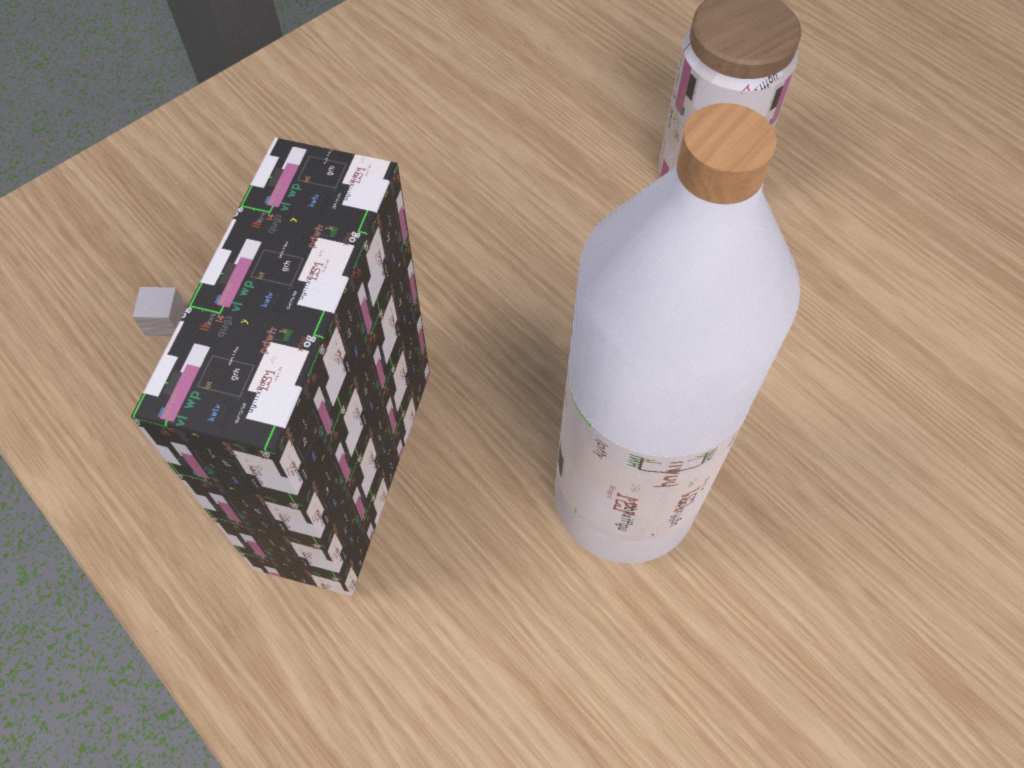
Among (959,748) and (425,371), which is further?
(425,371)

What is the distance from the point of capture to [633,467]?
434mm

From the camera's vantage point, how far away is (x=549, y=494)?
575 mm

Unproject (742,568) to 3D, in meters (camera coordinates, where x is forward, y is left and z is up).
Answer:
(0.553, -0.137, -0.110)

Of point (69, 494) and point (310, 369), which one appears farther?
point (69, 494)

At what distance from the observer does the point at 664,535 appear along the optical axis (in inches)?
20.41

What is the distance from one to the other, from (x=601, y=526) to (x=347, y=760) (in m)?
0.19

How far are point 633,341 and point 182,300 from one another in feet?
1.29

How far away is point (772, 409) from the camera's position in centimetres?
60.4

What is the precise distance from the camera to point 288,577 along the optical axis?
0.55 metres

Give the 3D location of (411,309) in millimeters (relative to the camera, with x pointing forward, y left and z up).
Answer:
(527, 57, 42)

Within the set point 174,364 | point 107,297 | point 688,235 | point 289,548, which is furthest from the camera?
point 107,297

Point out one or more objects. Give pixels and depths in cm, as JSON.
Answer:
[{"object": "bottle", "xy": [672, 339], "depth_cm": 34.4}, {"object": "box", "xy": [297, 366], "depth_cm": 38.3}]

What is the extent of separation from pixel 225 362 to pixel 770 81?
38.5 cm

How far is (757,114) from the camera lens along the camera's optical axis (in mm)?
307

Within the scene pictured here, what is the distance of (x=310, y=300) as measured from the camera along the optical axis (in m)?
0.40

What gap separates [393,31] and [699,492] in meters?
0.49

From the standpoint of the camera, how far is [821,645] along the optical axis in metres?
0.53
